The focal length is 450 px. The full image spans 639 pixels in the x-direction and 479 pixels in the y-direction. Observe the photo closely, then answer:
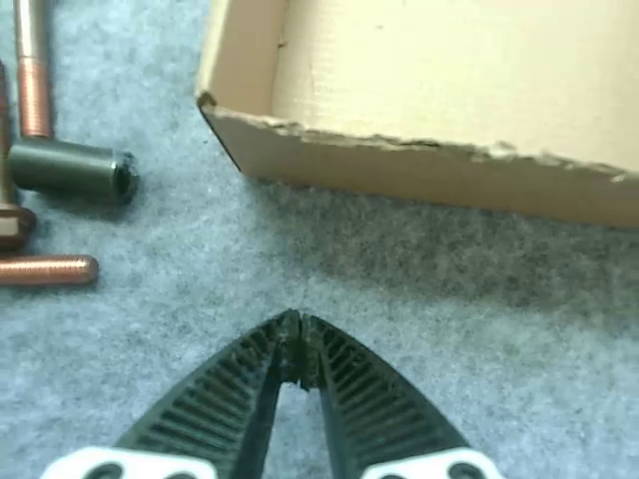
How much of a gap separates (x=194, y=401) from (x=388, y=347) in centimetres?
6.9

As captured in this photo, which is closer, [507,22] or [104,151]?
[104,151]

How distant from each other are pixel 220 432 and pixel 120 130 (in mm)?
116

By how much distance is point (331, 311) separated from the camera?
144mm

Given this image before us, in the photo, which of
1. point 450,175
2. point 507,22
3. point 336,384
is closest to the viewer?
point 336,384

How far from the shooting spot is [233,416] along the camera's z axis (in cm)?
8.8

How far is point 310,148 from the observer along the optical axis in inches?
4.45

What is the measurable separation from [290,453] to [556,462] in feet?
0.26

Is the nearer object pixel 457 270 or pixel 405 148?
pixel 405 148

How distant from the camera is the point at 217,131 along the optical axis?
0.12 m

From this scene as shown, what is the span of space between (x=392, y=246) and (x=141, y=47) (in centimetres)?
11.5

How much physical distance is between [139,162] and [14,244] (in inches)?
1.82

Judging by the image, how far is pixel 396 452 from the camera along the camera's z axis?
80mm

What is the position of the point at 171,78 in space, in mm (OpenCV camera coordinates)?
(-57, -58, 161)

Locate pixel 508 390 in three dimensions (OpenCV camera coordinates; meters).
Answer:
(0.055, 0.046, 0.139)

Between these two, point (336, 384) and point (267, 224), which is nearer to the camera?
point (336, 384)

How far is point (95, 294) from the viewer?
14.6cm

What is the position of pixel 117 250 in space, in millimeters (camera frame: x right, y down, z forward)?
(-70, 4, 148)

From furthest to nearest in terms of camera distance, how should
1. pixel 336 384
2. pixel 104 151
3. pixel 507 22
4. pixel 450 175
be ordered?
1. pixel 507 22
2. pixel 104 151
3. pixel 450 175
4. pixel 336 384

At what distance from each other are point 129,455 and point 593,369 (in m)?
0.13

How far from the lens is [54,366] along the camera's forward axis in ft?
0.46

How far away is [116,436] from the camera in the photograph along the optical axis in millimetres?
137

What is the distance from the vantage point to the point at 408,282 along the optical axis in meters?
0.15
